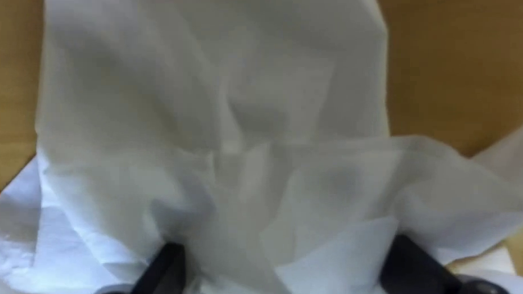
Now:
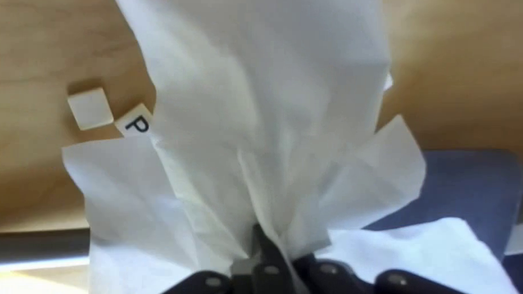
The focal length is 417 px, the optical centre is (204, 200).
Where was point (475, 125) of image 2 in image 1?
out of view
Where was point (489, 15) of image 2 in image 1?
out of view
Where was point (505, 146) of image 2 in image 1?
out of view
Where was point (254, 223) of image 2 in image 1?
moved
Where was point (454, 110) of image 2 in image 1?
out of view
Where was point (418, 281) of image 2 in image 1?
on the gripper
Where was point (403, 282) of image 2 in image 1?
on the gripper
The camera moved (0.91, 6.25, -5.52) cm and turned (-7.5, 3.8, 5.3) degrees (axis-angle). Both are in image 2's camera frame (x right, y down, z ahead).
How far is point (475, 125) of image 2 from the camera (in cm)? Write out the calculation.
Same point in image 1: out of view, so can't triangulate
Depth ≈ 24.4 cm
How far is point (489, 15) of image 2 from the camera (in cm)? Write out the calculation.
Same point in image 1: out of view, so can't triangulate
Depth ≈ 21.1 cm
